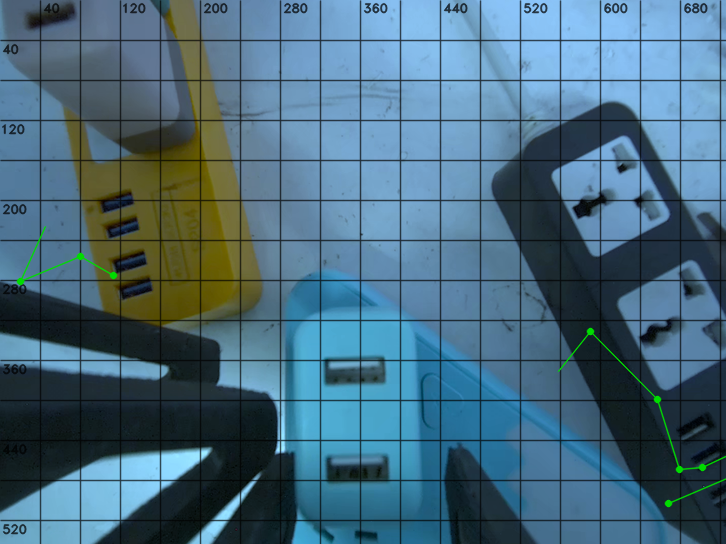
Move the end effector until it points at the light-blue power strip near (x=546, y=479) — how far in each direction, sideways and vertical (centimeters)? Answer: 5.6cm to the right, 1.3cm down
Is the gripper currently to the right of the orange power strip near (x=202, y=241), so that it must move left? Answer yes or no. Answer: yes
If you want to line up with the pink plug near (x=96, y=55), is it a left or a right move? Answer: left
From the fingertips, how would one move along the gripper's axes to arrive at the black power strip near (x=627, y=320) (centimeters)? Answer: 9.5cm to the right, 1.7cm up, 4.1cm forward
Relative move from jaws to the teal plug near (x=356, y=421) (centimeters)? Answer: 0.1cm to the left, 3.1cm up, 1.2cm back
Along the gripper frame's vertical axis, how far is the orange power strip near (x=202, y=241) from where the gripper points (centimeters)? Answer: 4.0cm up
